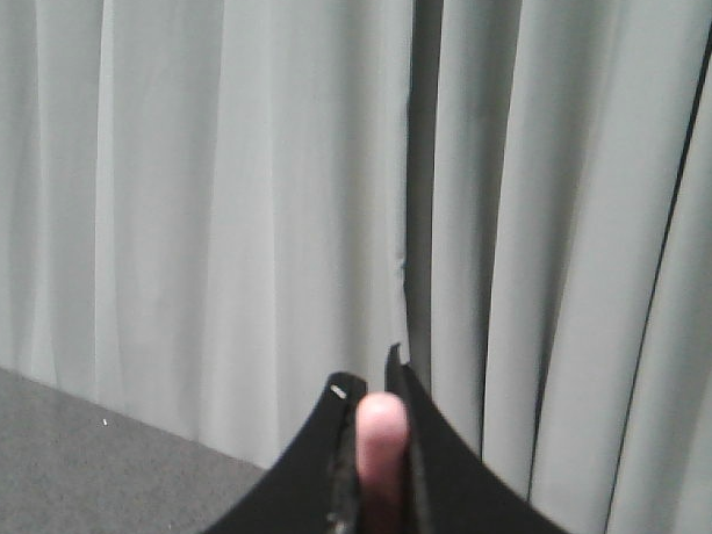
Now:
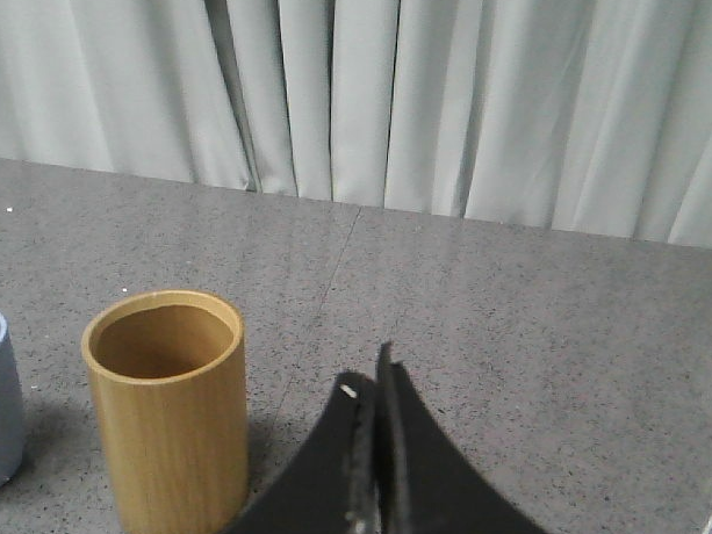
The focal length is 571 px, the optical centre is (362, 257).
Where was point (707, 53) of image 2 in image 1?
out of view
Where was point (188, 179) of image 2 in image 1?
hidden
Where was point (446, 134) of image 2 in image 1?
[686, 515]
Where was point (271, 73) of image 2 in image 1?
[467, 408]
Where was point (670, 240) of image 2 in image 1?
out of view
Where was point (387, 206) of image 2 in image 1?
out of view
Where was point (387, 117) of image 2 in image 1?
[607, 484]
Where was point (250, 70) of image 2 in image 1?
[444, 402]
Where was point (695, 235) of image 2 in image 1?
out of view
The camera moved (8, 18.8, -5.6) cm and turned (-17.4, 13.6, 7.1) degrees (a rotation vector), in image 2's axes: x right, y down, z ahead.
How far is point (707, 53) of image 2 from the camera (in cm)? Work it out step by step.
In image 1: out of view, so can't triangulate
Depth ≈ 63.3 cm
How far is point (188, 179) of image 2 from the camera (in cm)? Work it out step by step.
In image 1: hidden, so can't triangulate
Depth ≈ 80.0 cm
